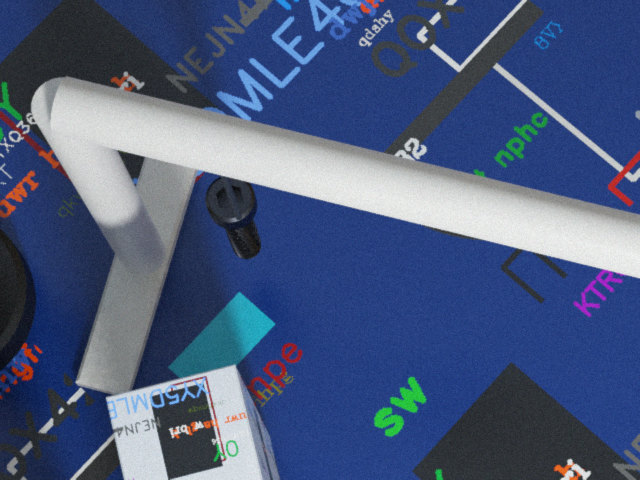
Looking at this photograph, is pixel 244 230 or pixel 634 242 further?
pixel 244 230

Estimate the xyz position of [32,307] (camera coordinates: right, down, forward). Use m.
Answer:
(-0.160, 0.038, 1.125)

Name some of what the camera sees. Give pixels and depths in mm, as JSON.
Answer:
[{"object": "bolt", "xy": [226, 217], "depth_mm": 995}]

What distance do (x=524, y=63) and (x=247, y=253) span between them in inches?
8.26

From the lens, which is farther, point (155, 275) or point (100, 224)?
point (155, 275)

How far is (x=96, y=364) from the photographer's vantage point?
1.11m

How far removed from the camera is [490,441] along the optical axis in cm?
110.1

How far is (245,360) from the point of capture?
1122 millimetres

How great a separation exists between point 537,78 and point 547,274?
0.12 metres

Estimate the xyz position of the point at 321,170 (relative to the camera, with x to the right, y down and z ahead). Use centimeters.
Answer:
(0.1, -3.0, 86.4)

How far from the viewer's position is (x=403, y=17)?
46.10 inches

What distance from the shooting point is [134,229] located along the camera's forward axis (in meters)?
1.05

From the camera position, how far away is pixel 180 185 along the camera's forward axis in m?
1.14

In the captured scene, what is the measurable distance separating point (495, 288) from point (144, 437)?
27.9 centimetres

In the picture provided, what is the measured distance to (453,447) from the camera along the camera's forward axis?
1.10 m

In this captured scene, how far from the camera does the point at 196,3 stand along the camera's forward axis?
118.1 cm

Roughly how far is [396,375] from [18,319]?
21.0 centimetres

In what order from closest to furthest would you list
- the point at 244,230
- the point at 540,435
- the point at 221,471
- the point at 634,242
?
1. the point at 634,242
2. the point at 221,471
3. the point at 244,230
4. the point at 540,435
